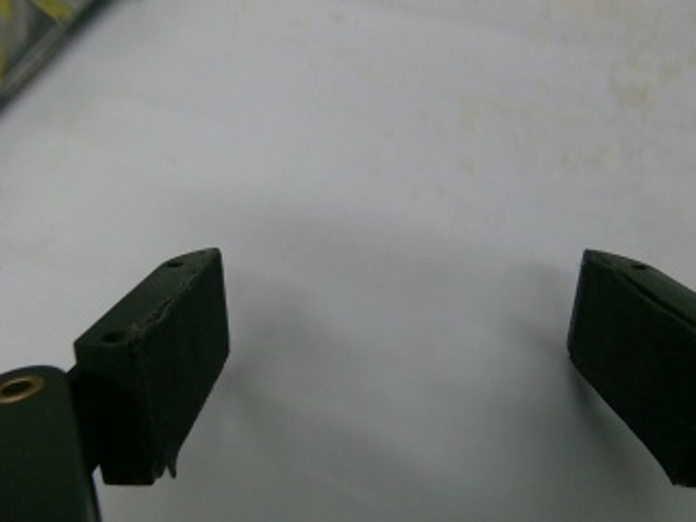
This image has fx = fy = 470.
The range from the camera to point (433, 118) is fifteen centimetres.
The range from the camera to point (88, 105) is fifteen centimetres.
The range from the camera to point (377, 427) is ten centimetres.
The range from the camera to point (325, 444) is ten centimetres.
The range from the camera to point (562, 33) is sixteen centimetres.
The range from the camera to point (581, 205) is thirteen centimetres.
The distance between the lens and point (692, 138) is fourteen centimetres.
A string stretched from point (562, 33) to point (692, 138) would measure six centimetres.
